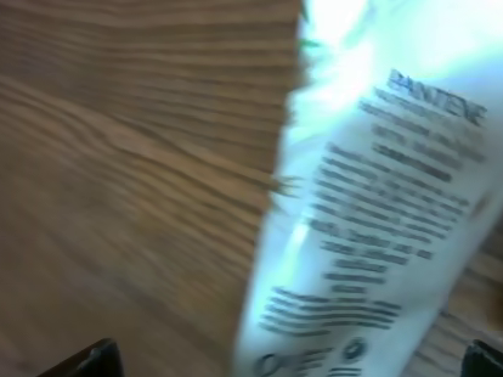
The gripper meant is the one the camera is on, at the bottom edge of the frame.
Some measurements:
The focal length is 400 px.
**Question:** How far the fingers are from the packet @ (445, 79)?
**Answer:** 7.3 centimetres

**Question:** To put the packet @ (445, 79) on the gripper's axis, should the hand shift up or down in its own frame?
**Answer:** up

